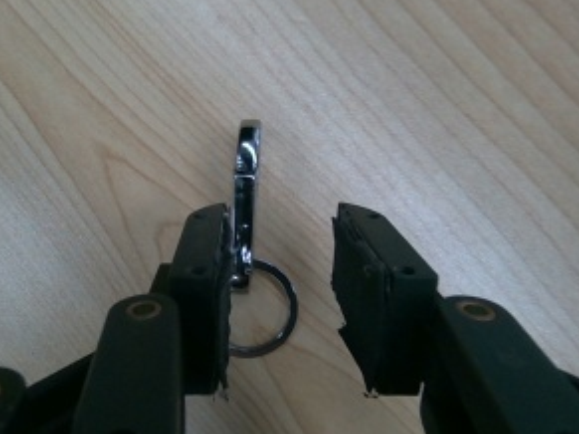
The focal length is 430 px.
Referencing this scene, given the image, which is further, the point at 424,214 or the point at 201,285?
the point at 424,214

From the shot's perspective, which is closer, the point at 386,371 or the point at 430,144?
the point at 386,371

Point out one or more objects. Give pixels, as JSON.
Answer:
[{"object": "round key ring", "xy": [249, 235]}]

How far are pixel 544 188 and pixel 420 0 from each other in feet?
0.227

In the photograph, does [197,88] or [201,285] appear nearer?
[201,285]

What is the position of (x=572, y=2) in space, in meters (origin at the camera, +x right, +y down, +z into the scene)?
(0.087, -0.067, 0.144)

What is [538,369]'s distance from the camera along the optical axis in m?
0.061

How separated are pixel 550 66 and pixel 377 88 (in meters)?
0.054

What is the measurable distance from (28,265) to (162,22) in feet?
0.283

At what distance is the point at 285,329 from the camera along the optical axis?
0.422 feet

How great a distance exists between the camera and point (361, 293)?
8.7 cm

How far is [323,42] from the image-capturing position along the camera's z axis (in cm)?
13.6

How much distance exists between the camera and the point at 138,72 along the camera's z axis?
0.131 meters

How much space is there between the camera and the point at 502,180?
138 mm

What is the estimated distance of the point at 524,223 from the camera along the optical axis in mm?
138

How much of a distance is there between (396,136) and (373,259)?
0.216 feet

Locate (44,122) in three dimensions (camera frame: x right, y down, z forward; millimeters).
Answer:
(-77, -30, 128)

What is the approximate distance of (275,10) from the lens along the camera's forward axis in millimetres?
136
